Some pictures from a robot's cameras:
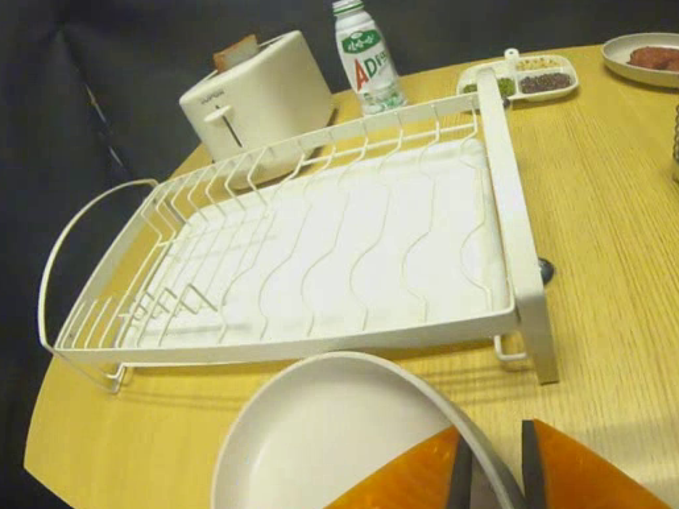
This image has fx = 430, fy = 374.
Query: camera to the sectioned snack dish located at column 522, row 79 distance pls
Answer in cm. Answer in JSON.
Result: {"result_cm": 48.4}
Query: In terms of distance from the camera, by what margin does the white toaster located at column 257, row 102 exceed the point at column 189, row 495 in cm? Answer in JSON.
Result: {"result_cm": 20.4}
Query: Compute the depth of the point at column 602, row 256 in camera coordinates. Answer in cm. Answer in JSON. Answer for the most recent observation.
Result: {"result_cm": 25.2}
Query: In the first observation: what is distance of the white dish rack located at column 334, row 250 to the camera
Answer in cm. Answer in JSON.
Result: {"result_cm": 36.8}
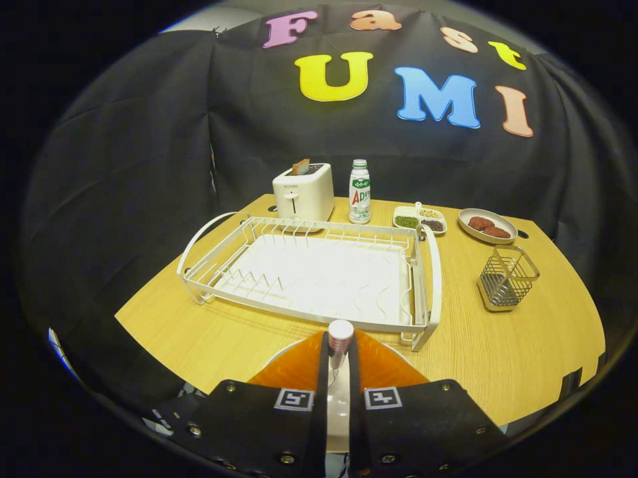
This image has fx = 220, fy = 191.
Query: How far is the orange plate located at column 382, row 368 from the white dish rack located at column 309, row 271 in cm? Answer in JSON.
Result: {"result_cm": 34.3}
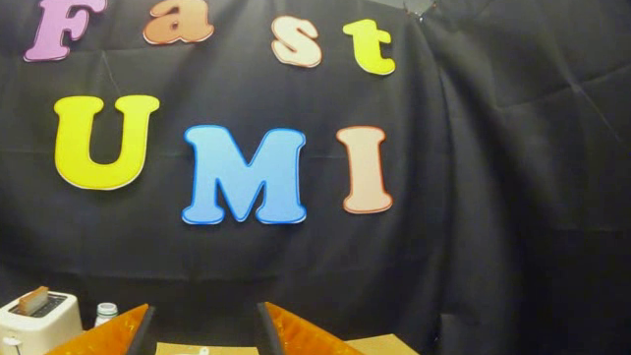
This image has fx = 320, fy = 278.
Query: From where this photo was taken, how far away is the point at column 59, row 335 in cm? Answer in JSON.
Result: {"result_cm": 37.3}
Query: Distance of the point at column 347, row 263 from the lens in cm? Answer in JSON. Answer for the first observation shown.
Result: {"result_cm": 34.7}
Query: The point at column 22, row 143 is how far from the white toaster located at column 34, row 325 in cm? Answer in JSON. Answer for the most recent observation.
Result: {"result_cm": 64.4}
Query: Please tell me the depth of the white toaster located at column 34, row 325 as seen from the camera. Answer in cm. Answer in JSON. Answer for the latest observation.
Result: {"result_cm": 31.1}
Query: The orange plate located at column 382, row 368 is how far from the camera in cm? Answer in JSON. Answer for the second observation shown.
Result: {"result_cm": 8.5}
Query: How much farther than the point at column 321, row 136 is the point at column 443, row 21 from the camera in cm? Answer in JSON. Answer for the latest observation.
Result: {"result_cm": 17.9}
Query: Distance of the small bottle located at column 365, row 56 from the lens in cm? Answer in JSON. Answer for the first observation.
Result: {"result_cm": 46.2}
